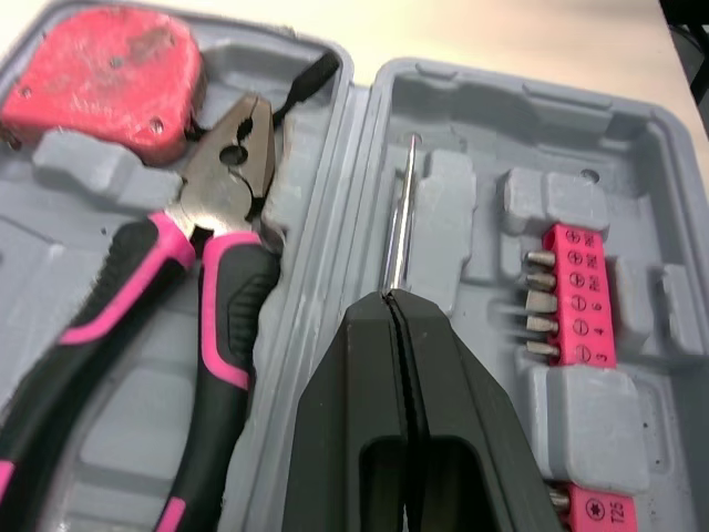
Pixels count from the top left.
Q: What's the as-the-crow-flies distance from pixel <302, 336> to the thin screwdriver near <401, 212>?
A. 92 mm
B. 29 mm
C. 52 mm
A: C
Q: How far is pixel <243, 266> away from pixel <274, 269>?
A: 9 mm
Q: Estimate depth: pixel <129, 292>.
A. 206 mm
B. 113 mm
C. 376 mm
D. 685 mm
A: B
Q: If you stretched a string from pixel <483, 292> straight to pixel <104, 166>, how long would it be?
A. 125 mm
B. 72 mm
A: A
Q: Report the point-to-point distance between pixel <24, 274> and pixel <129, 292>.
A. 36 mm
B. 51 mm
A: A
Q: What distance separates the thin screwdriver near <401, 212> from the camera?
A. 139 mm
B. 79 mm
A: A
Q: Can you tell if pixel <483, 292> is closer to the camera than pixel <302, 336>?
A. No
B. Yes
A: A
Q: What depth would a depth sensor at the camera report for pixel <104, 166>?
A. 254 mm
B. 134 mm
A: B
